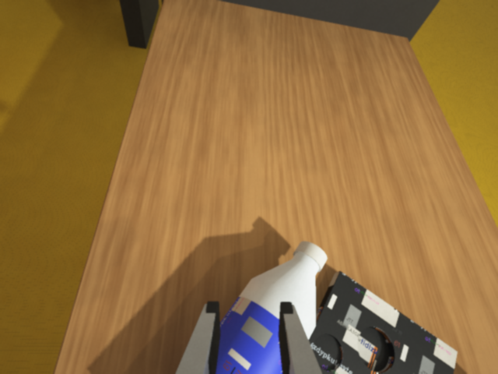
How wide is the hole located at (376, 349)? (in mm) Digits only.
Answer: 38
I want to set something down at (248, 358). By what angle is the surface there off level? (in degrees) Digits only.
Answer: 8
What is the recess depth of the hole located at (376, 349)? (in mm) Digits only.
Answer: 9
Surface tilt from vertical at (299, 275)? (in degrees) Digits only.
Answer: 62
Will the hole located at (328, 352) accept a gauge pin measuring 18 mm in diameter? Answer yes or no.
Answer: Yes.
